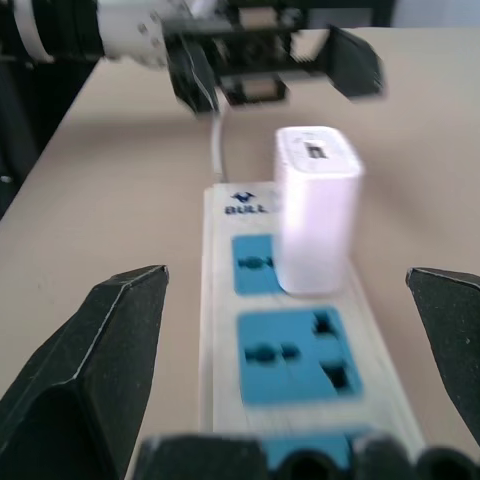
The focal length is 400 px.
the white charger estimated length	2.6 inches
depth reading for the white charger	5.2 inches
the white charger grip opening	1.0 inches
